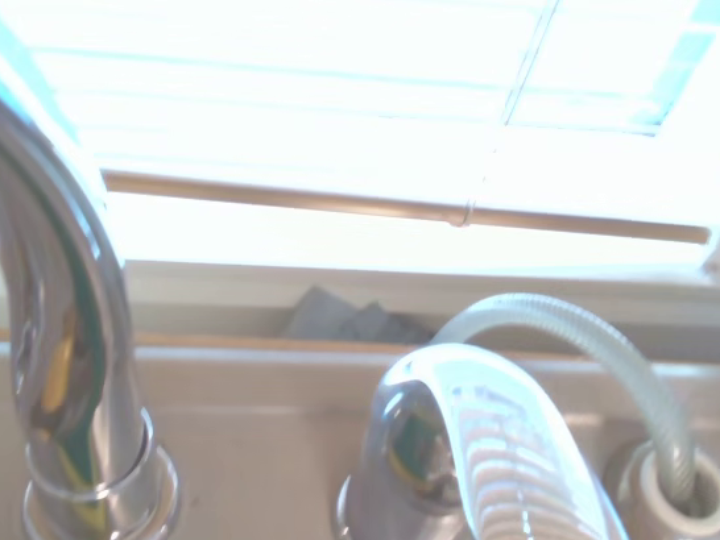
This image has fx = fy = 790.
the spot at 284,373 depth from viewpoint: 475 mm.
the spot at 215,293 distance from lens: 607 mm.
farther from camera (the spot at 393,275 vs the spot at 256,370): The spot at 393,275.
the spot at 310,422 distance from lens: 469 mm.
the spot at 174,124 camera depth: 562 mm.
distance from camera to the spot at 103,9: 496 mm.
